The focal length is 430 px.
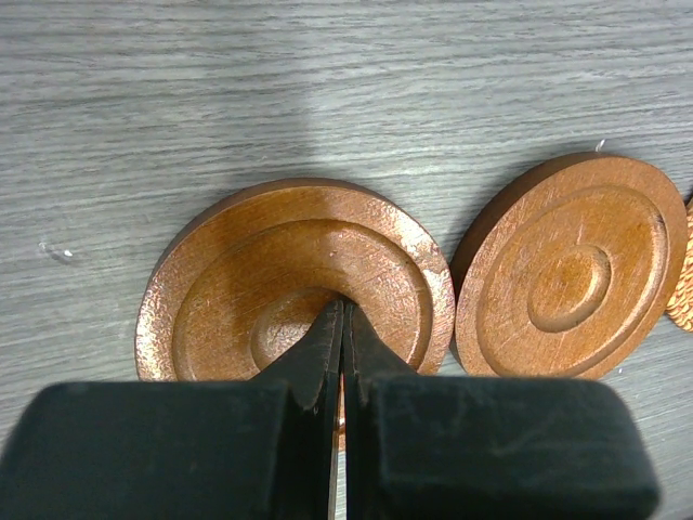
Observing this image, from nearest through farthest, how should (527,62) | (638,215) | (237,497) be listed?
(237,497) < (527,62) < (638,215)

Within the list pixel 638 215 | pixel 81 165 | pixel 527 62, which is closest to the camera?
pixel 81 165

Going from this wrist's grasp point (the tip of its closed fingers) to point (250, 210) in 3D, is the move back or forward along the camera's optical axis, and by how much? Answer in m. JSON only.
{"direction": "back", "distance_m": 0.027}

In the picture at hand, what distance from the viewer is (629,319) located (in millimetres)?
190

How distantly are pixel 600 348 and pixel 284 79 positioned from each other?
0.585 ft

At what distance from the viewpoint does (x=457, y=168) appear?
14.6 cm

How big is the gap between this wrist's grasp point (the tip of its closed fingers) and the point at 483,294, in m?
0.055

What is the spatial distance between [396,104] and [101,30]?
82 mm

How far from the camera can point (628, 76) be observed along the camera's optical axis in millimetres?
150

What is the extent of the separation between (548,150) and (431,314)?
7.3cm

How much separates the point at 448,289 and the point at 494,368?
0.049 meters

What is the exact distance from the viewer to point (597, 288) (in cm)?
17.9

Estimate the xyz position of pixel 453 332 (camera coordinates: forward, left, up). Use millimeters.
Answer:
(164, -41, -27)

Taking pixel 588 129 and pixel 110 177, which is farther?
pixel 588 129

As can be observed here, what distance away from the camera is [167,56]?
0.362 ft

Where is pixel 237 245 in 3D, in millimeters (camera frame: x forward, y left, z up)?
(127, 33, 5)

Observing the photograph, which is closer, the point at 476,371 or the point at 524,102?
the point at 524,102

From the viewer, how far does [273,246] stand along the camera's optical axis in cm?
13.0

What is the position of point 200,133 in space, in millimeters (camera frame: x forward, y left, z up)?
(120, 41, 36)

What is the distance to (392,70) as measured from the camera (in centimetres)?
12.7

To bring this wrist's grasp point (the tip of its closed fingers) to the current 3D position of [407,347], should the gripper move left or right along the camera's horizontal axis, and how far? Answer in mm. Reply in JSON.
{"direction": "right", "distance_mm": 25}

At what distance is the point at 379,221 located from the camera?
0.438 feet

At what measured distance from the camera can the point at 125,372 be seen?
0.142 m

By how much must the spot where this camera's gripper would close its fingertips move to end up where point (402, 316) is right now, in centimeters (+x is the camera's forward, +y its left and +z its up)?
(0.3, -2.2, -0.3)

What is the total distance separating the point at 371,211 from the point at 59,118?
88 millimetres

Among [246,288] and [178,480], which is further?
[246,288]

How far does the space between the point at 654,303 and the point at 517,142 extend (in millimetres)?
106
